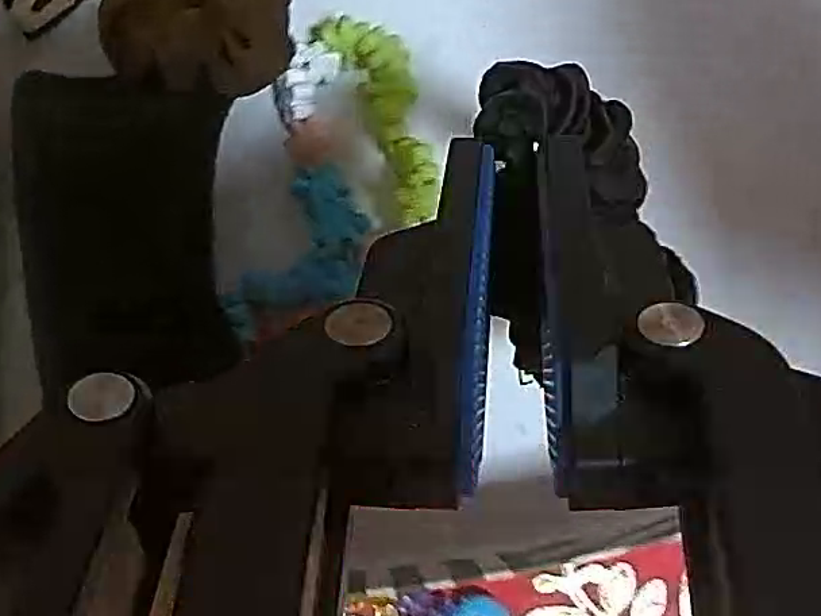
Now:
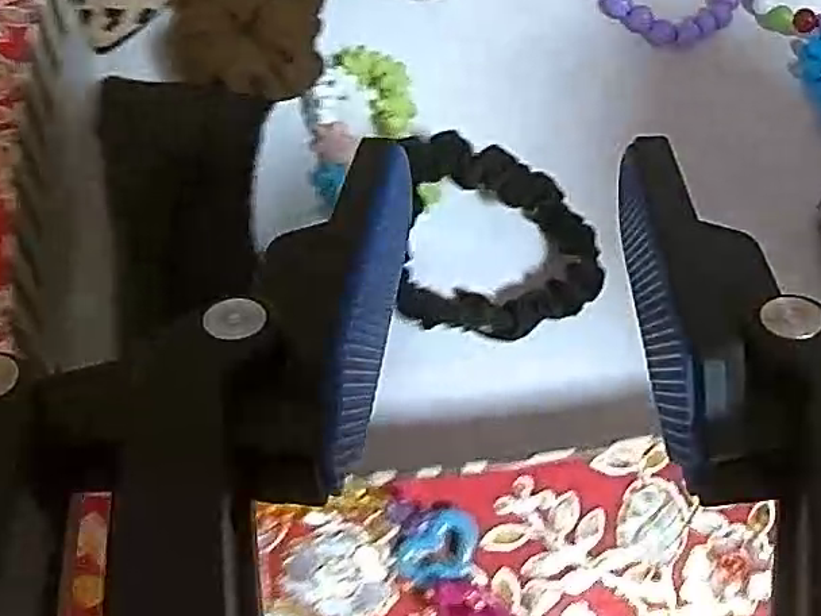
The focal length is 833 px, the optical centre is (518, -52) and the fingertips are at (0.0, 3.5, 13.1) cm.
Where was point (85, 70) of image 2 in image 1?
[4, 66]
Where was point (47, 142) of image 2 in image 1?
out of view
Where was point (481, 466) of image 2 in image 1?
[511, 543]
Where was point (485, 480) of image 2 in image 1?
[519, 558]
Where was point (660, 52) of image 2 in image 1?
[709, 7]
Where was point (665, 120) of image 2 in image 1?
[712, 93]
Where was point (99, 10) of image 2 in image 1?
out of view
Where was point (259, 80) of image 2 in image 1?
[208, 72]
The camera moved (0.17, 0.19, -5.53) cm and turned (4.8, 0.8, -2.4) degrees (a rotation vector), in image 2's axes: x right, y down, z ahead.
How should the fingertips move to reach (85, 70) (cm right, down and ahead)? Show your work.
In image 1: (4, 66)
Lens distortion: too large to triangulate
Depth by eye ≈ 23.0 cm
Right of the camera ≈ -13.4 cm
Down from the camera ≈ 3.8 cm
From the fingertips = (right, down, depth) − fingertips = (-13.4, 3.8, 23.0) − (0.0, 3.5, 13.1) = (-13.4, 0.3, 9.9) cm
Between the fingers? no
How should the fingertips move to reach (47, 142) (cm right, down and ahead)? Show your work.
In image 1: out of view, so can't triangulate
Depth by eye ≈ 19.9 cm
Right of the camera ≈ -13.0 cm
Down from the camera ≈ 5.3 cm
From the fingertips = (right, down, depth) − fingertips = (-13.0, 5.3, 19.9) − (0.0, 3.5, 13.1) = (-13.0, 1.8, 6.8) cm
Between the fingers? no
